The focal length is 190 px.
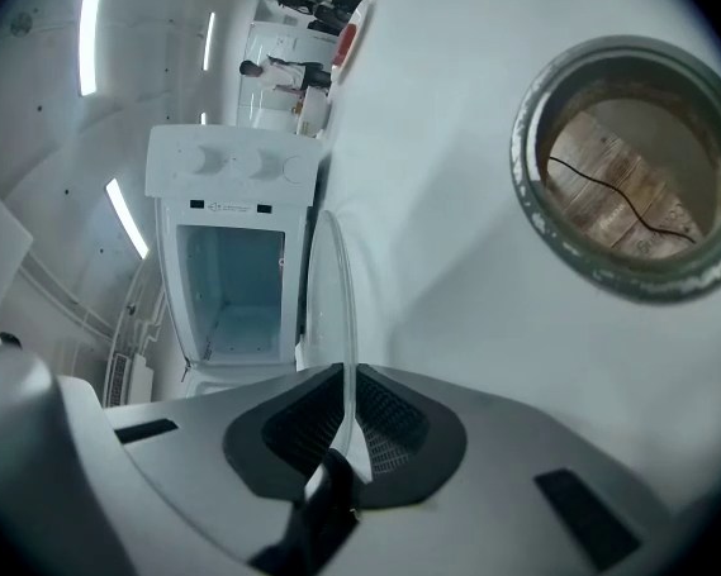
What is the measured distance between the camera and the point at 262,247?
491 millimetres

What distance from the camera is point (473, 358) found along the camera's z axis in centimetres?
6.5

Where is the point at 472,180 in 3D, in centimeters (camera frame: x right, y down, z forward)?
(4.4, -4.1, 6.2)

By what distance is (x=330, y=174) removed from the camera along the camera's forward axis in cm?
23.5

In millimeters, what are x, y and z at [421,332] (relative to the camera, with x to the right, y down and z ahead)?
(30, 22, 92)

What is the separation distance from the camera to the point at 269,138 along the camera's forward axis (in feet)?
0.60

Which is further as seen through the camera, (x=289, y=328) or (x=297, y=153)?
(x=289, y=328)

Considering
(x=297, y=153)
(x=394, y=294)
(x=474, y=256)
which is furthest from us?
(x=297, y=153)

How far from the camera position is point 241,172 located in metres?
0.19

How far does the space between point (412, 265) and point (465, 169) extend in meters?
0.05

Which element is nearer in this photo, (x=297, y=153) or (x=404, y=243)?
(x=404, y=243)

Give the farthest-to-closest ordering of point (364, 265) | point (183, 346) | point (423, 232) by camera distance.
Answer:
point (183, 346) → point (364, 265) → point (423, 232)

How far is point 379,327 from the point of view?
5.05 inches

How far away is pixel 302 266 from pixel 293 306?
0.08 metres

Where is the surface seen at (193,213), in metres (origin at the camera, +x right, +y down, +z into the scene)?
(-0.242, -0.106, 0.210)

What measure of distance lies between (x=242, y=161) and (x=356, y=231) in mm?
178

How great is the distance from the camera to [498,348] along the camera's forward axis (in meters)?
0.06

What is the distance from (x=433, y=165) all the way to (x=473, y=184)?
27mm

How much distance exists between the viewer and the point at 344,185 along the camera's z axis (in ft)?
0.62

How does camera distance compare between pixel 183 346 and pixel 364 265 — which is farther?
pixel 183 346

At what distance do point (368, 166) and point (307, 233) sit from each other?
18.8 cm

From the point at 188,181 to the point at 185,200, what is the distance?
3.7cm

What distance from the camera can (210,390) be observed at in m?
0.28
